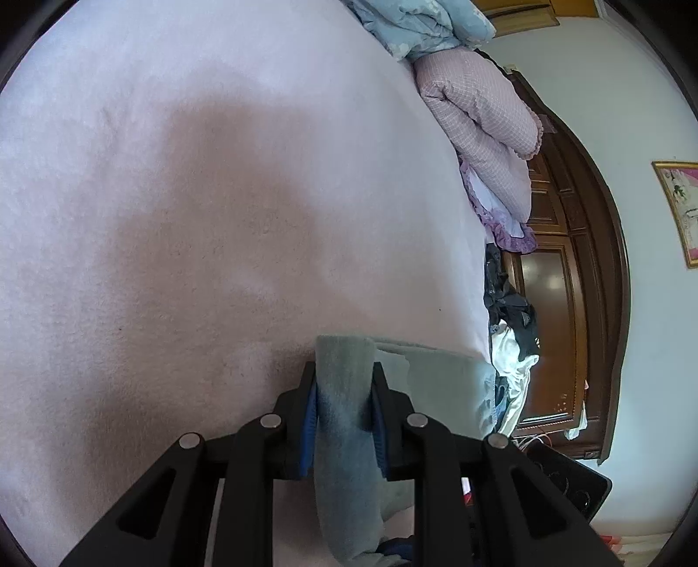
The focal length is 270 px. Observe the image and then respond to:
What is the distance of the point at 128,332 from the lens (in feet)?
0.281

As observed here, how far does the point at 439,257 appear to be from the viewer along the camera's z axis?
35.3cm

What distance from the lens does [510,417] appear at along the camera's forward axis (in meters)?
0.535

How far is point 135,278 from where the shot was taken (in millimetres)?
90

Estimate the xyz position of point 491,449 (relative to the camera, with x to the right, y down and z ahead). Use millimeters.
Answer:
(44, 44, 61)

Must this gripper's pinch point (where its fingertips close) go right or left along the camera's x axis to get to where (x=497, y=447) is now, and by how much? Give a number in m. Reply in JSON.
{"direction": "right", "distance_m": 0.046}

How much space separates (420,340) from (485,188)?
2.058ft

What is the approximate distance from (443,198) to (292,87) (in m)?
0.330

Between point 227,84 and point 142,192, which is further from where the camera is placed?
point 227,84

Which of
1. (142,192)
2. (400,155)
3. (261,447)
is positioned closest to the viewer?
(261,447)

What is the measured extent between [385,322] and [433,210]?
0.227 m

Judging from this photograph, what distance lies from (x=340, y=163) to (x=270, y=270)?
4.85 inches

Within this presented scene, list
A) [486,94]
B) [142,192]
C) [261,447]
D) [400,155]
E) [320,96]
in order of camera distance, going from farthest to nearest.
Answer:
[486,94], [400,155], [320,96], [142,192], [261,447]

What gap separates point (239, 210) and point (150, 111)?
0.084m

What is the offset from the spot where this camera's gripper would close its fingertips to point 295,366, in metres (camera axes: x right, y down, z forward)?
(-0.026, 0.004, 0.021)

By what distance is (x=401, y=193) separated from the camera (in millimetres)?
288

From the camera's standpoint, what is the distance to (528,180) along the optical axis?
0.690 meters

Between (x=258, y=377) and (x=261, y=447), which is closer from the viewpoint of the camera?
(x=261, y=447)

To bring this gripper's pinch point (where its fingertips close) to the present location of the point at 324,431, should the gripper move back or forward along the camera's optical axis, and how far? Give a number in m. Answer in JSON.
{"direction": "back", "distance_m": 0.027}

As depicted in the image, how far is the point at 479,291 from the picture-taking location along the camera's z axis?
53.1cm

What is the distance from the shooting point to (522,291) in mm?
784

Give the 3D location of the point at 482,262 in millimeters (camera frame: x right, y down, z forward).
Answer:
(351, -92, 601)

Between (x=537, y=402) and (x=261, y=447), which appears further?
(x=537, y=402)

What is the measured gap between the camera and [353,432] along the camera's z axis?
100 millimetres

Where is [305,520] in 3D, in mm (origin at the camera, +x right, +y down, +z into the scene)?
(-25, 150, 135)

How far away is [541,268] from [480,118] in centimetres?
56.6

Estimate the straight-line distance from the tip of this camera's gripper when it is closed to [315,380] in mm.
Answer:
24
